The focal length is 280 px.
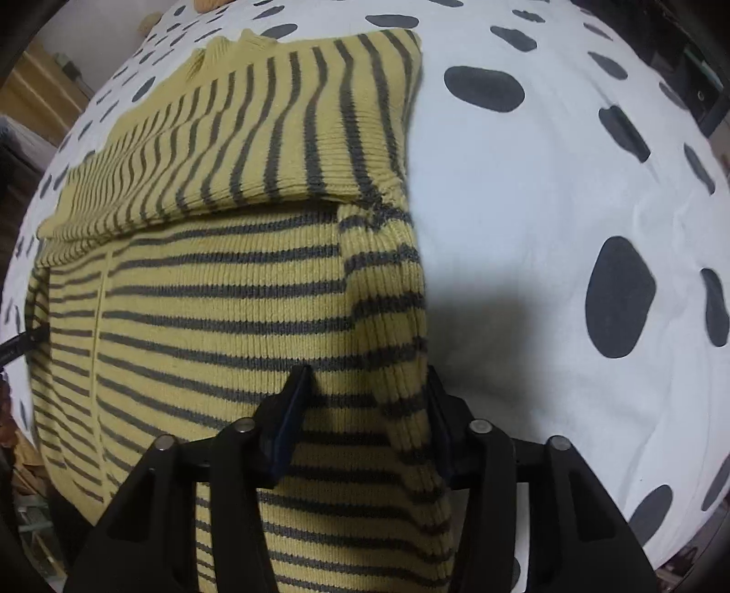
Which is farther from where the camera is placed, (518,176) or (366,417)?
(518,176)

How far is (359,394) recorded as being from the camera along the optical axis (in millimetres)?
105

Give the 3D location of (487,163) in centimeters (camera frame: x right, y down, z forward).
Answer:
(6.8, -7.6, 13.0)

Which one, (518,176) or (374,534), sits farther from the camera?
(518,176)

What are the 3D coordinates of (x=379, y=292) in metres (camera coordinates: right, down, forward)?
(0.006, -0.003, 0.100)

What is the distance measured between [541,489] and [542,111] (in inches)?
8.66

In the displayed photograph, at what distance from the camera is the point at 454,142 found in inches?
5.36

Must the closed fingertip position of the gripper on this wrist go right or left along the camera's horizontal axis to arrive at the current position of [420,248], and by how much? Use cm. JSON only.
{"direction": "right", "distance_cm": 2.5}

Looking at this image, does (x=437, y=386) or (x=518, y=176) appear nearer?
(x=437, y=386)

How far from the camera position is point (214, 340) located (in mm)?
121

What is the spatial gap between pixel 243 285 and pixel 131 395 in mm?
111

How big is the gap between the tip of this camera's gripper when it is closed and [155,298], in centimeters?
12.7

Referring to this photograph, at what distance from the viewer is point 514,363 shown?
0.107 metres

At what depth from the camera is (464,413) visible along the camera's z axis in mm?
83

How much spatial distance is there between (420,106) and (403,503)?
0.702 ft

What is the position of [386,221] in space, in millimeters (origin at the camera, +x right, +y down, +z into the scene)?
(9, -32, 111)

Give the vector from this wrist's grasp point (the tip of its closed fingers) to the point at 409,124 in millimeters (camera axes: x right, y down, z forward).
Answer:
(26, -142, 14)

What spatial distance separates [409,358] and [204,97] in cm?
24.3

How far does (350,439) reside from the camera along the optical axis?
10.3 cm

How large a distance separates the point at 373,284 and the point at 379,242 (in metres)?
0.017

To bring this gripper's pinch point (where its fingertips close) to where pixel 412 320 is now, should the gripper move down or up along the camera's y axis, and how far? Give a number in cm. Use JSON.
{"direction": "up", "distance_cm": 2.9}

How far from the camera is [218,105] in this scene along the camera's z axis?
14.9 centimetres

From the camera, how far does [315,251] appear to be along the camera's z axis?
120mm

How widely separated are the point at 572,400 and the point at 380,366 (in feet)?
0.306

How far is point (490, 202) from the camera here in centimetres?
12.5
